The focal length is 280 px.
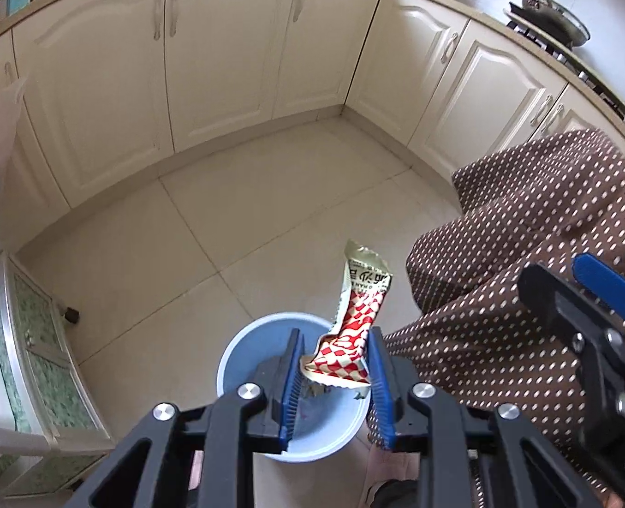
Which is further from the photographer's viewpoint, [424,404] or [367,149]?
[367,149]

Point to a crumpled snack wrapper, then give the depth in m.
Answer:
(355, 326), 0.125 m

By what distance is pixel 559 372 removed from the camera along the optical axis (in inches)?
5.67

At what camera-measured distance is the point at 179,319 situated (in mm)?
668

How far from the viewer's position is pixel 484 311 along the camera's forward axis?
0.709 ft

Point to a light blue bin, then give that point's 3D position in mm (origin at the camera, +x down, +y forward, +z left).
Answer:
(238, 358), at (171, 435, 124)

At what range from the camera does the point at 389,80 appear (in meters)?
1.032

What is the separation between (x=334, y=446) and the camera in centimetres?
35.6

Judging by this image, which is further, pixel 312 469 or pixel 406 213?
pixel 406 213

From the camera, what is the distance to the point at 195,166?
0.967 m

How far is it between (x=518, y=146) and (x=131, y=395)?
0.944 meters

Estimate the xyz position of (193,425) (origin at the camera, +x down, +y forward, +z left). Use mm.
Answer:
(49, 66, 36)

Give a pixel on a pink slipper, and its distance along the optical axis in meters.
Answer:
[385,475], 0.505 meters

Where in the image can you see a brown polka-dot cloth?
(538,257)

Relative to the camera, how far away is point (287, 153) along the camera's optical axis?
1094mm

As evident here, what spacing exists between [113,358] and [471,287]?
0.793 meters

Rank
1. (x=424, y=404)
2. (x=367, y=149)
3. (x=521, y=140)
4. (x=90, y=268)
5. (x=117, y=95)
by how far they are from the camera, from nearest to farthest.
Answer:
(x=424, y=404) < (x=117, y=95) < (x=90, y=268) < (x=521, y=140) < (x=367, y=149)

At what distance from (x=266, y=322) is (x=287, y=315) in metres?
0.036

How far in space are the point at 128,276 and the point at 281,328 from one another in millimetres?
531

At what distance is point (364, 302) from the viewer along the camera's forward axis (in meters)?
0.133

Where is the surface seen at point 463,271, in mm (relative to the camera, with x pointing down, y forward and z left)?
(21, 322, -190)
